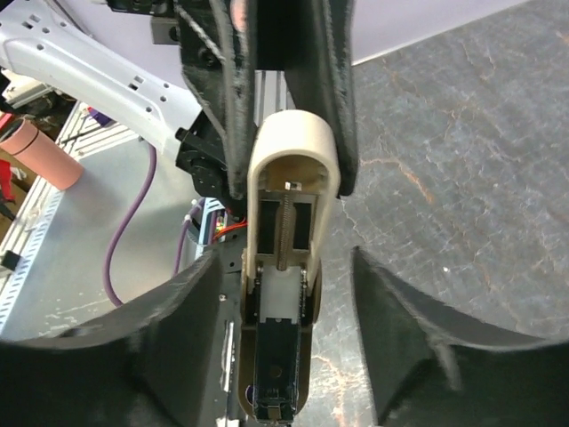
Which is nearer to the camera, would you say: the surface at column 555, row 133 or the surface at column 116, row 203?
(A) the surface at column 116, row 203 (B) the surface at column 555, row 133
B
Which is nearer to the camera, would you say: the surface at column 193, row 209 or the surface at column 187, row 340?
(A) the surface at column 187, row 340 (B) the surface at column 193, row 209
A
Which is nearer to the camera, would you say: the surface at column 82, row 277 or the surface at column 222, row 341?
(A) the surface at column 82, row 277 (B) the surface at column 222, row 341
B
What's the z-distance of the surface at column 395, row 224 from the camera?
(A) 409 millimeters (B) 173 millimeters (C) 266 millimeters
A
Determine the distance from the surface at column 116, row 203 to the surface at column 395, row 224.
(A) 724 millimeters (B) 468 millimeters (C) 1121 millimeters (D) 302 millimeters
B
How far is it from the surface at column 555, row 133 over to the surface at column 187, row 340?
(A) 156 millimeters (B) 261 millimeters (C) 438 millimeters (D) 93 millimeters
C
